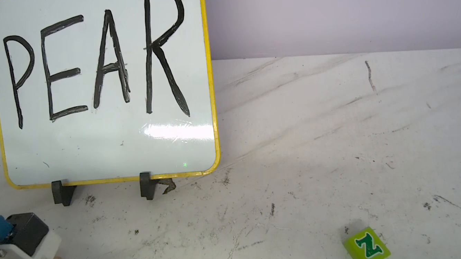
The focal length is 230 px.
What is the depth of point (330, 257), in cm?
25.8
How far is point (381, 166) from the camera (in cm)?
30.5
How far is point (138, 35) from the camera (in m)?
0.31
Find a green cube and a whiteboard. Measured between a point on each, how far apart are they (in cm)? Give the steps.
Green cube: pixel (366, 249), depth ≈ 23.9 cm
Whiteboard: pixel (94, 124), depth ≈ 33.6 cm
Difference across the image ≈ 35.2 cm
Depth difference = 33.6 - 23.9 = 9.7 cm
Distance = √(difference across the image² + depth difference²) = √(35.2² + 9.7²) = 36.5 cm
